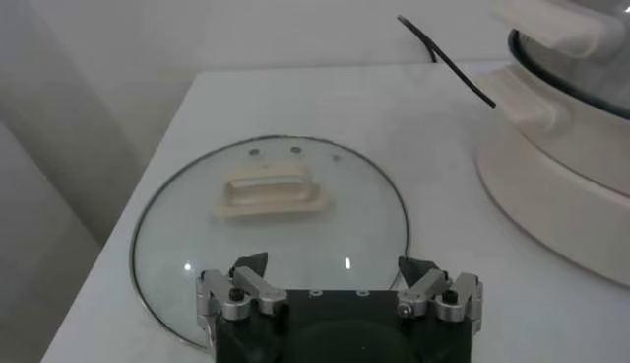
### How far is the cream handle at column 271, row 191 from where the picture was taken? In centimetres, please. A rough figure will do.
32

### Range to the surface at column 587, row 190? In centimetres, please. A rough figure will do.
26

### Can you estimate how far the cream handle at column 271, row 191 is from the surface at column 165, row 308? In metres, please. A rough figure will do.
0.14

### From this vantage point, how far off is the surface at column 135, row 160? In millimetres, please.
729

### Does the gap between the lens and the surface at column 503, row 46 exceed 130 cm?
no

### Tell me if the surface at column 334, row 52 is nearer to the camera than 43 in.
yes

